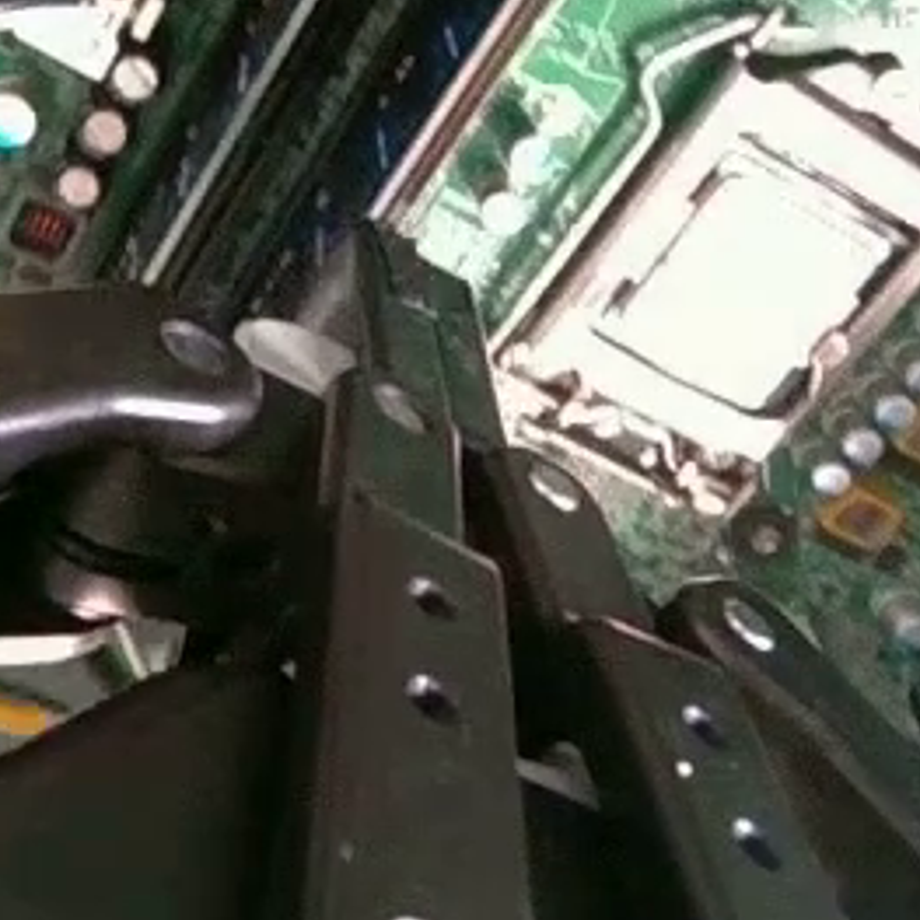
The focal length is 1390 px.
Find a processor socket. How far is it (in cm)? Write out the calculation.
Location: (767, 236)
Opposite edges: (570, 443), (870, 116)
Apparent span = sqrt((870 - 570)^2 + (443 - 116)^2) = 444 px
True span: about 6.6 cm
Depth = focal length * true span / apparent span = 1390 * 6.6 / 444 = 20.7 cm
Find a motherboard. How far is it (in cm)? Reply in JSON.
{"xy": [876, 78], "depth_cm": 19.3}
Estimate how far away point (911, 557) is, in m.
0.24
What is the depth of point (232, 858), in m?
0.08
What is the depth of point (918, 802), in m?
0.11
